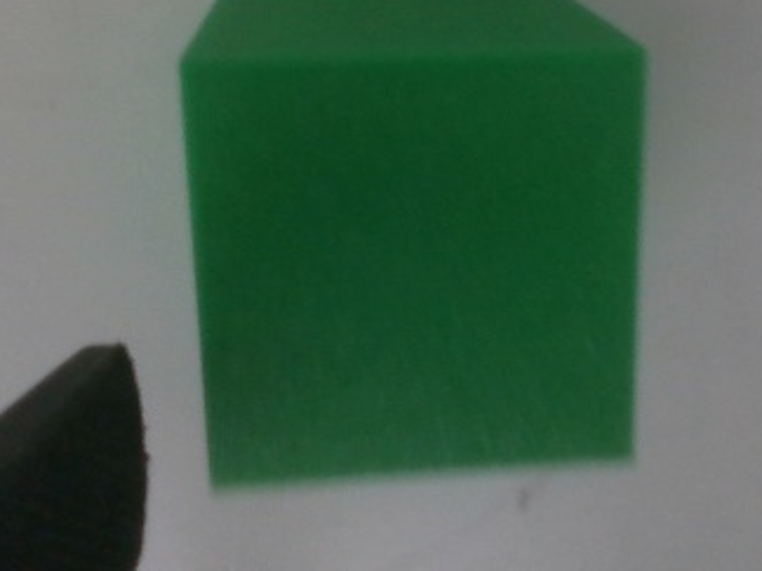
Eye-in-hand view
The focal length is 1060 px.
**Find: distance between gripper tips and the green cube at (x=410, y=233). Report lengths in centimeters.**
2.4cm

